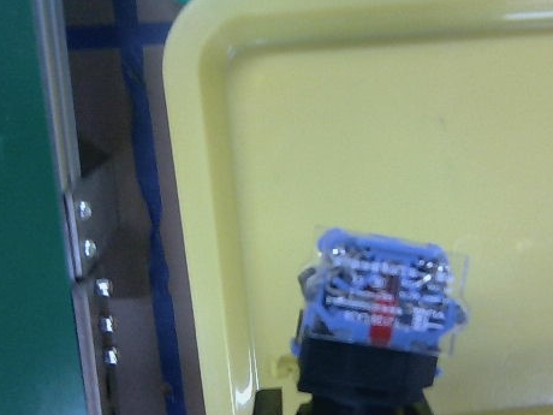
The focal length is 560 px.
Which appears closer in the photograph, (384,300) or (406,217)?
(384,300)

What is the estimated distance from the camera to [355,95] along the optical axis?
258mm

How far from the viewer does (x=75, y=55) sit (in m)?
0.250

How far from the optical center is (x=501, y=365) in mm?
293

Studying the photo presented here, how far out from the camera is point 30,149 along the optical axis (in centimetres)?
18.8

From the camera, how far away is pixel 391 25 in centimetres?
23.9

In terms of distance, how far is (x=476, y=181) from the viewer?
270 millimetres

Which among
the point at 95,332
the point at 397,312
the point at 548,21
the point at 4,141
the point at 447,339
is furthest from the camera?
the point at 447,339

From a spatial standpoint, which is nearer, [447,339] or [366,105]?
[366,105]

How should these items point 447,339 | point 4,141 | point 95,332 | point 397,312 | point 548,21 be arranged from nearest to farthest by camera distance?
point 397,312 → point 4,141 → point 95,332 → point 548,21 → point 447,339

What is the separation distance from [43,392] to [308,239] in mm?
132

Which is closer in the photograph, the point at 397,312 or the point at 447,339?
the point at 397,312

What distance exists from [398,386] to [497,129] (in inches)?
6.84

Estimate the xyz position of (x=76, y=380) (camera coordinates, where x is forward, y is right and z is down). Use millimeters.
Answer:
(207, -74, 64)

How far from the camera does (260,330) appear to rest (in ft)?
0.927

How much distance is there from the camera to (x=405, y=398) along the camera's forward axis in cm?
13.1

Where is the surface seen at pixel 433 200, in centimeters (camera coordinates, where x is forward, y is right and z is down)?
(27.1, 7.7, -0.4)

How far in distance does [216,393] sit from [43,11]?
0.571 feet

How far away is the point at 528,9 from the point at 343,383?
0.608 ft

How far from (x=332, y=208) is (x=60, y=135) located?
12.9 cm

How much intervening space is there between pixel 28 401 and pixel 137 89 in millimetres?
136

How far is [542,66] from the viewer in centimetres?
25.9

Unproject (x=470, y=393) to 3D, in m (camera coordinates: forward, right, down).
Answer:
(0.296, 0.105, 0.100)
